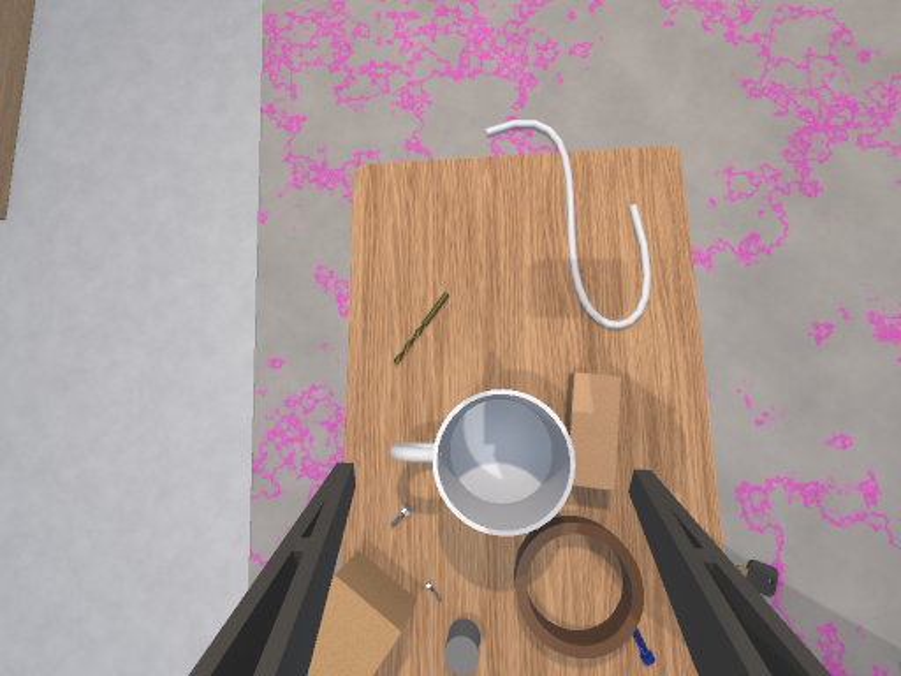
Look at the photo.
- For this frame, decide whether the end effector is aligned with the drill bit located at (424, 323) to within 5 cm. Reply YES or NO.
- NO
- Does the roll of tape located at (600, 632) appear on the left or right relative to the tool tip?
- right
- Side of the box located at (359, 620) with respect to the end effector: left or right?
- left
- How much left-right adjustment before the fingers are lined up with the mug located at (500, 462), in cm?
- right: 2.5 cm
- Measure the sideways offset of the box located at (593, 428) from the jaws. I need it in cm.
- right: 9.3 cm
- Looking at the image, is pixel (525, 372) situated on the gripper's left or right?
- right
